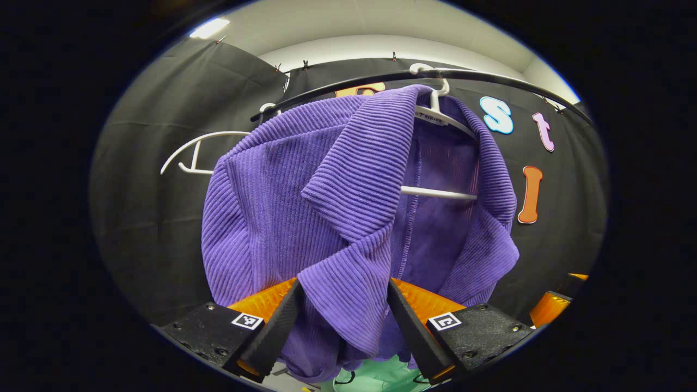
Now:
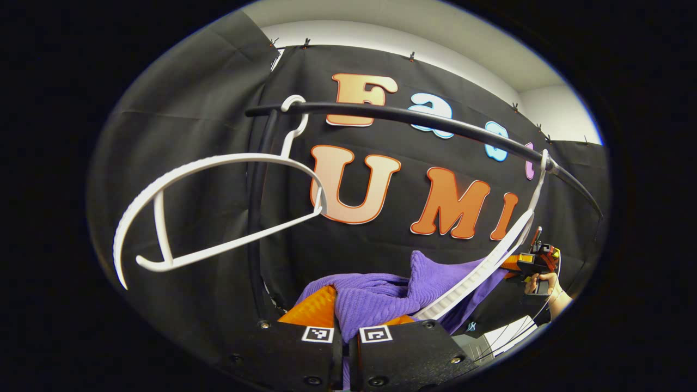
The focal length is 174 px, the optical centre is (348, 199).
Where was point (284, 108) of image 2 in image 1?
[261, 110]
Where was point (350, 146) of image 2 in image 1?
hidden
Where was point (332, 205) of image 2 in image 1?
hidden
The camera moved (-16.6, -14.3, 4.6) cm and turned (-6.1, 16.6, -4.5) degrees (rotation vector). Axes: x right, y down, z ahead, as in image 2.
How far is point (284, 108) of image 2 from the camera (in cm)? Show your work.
Match in image 1: (261, 110)
Lens distortion: too large to triangulate
Estimated depth ≈ 15.5 cm
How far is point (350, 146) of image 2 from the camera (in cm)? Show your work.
Match in image 1: hidden, so can't triangulate
Estimated depth ≈ 59.8 cm
